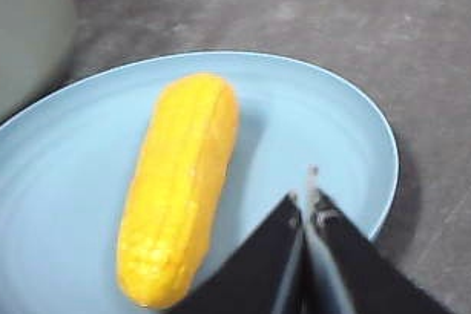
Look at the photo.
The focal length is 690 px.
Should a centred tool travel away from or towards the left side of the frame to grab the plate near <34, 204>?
towards
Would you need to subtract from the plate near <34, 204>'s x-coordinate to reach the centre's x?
no
